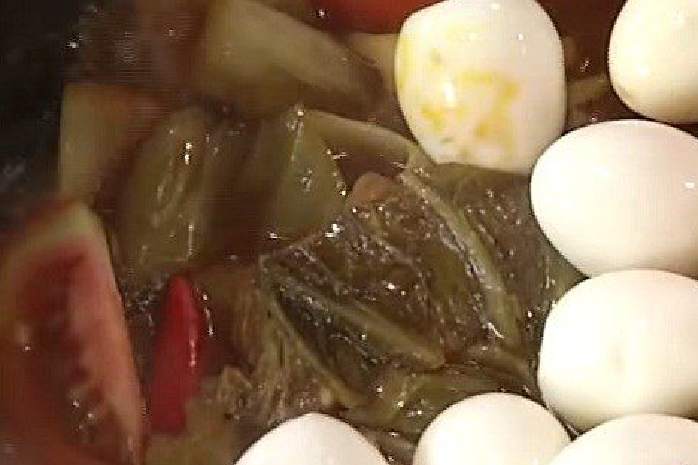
Depth reading at the white boiled egg at column 642, row 348 in centimeters? No need to be exact. Don't use digits. Thirty-six centimetres
Give me the direct distance from the white boiled egg at column 642, row 348 to the green vegetable leaf at column 398, row 307. (Unit: centimeters) No need to be exact. Don't use digits. Four centimetres
Measure point column 199, row 70 to point column 564, row 358, straight line. (Unit: centimeters) No need to be exact. Don't use digits. Eight centimetres
